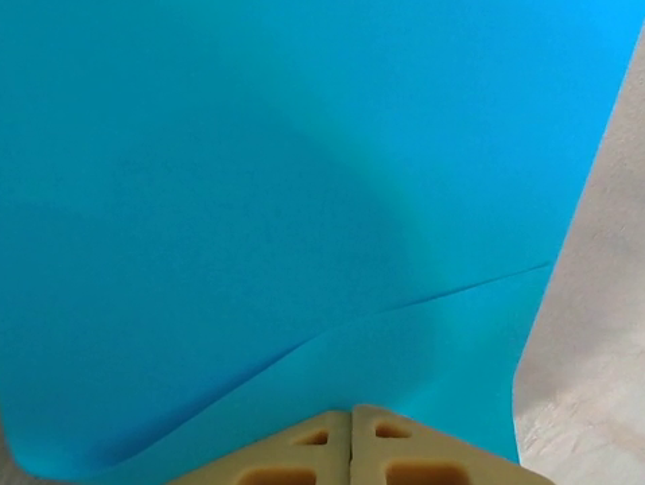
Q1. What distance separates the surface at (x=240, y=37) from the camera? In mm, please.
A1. 57 millimeters from the camera.

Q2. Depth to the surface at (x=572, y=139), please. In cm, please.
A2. About 10.1 centimeters from the camera.

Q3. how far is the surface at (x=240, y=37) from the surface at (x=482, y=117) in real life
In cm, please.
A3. roughly 4.3 centimeters

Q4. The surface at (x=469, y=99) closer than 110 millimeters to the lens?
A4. yes

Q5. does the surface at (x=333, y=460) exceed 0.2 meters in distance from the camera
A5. no

